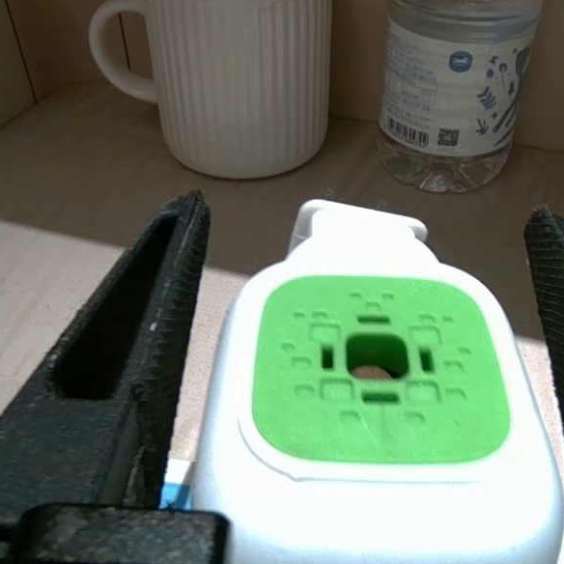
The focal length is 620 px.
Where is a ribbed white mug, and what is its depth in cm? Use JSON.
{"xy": [238, 58], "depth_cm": 28.2}
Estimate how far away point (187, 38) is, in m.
0.279
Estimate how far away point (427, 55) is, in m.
0.275
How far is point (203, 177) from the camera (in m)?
0.329
